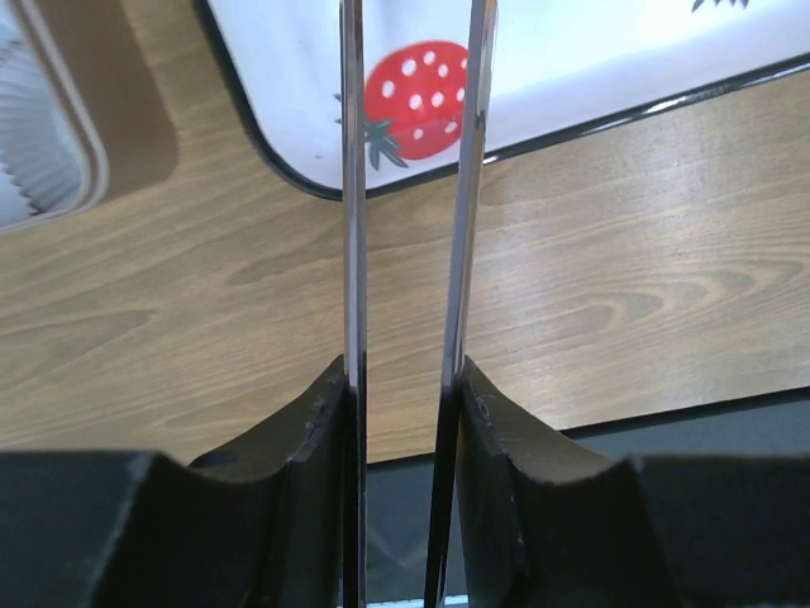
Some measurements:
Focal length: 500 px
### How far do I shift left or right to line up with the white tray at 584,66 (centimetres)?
Right 7.3 cm.

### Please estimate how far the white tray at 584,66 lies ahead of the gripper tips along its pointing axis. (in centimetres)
12.0 cm.

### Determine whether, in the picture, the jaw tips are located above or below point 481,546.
Above.

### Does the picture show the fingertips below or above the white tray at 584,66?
Below.

